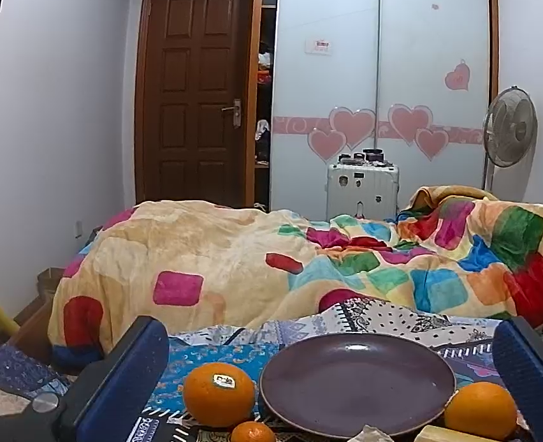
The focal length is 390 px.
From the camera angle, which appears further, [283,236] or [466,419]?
[283,236]

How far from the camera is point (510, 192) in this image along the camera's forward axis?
6.511ft

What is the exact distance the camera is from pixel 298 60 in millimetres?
2117

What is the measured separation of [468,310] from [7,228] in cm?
164.1

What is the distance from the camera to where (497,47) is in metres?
2.02

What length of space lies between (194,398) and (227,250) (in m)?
0.58

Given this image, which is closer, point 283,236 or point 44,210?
point 283,236

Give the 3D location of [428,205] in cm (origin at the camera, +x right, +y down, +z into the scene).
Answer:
(53.0, -5.3, 125.4)

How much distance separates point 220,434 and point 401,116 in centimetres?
216.9

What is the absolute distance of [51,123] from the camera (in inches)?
67.44

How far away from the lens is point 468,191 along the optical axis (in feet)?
3.85

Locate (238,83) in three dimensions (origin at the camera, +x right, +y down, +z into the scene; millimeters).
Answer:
(-258, -969, 2678)

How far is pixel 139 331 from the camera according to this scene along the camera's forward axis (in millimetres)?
105

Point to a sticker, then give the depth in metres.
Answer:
(224, 381), 0.320 metres

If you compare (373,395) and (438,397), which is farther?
(373,395)

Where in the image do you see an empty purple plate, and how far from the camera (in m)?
(357,382), 0.375 m

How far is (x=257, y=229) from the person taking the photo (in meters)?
1.07

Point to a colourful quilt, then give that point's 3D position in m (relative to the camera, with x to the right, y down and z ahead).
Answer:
(331, 269), at (0.113, 0.093, 0.740)

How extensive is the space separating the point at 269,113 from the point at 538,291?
71.83 inches

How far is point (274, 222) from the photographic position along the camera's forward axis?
3.695 feet
